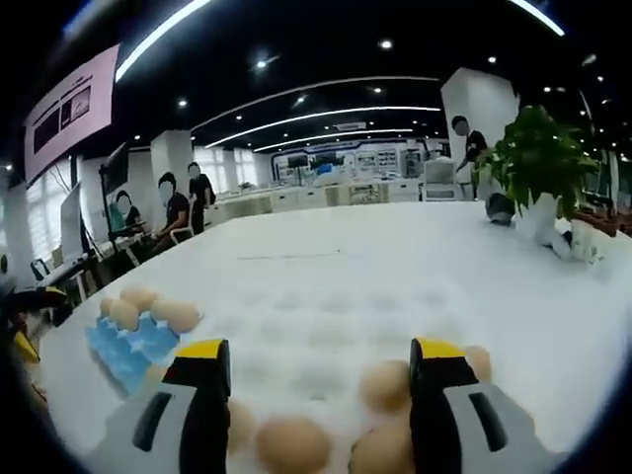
lens-to-white tray at (335, 326) distance (m)	0.20
3D dist the point at (336, 144) to the white tray at (335, 326) (m)	5.77
depth to the point at (410, 142) (m)	4.90
range to the point at (397, 186) (m)	2.43
Euclidean distance the point at (361, 126) to the point at (374, 92) (m)	1.44
farther from viewpoint the point at (374, 92) vs the point at (447, 328)	point at (374, 92)
estimated depth of the point at (397, 127) (m)	4.81
point-to-point distance the point at (447, 328)–the point at (410, 142) (m)	6.03
